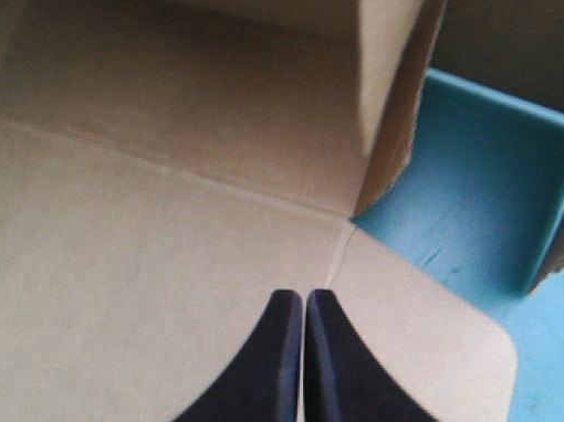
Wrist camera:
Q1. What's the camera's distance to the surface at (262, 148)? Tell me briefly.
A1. About 303 mm from the camera.

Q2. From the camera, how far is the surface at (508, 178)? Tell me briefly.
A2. The surface at (508, 178) sits about 285 mm away.

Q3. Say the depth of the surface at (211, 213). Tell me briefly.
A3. It's roughly 295 mm from the lens.

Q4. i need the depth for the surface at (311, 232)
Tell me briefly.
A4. I'd say 287 mm.

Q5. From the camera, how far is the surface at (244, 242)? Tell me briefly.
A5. Depth: 290 mm.

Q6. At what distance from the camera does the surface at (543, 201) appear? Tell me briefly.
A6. The depth is 280 mm.

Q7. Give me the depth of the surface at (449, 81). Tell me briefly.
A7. Looks like 302 mm.

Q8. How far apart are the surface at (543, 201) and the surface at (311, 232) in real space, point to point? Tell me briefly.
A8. Roughly 121 mm in a straight line.

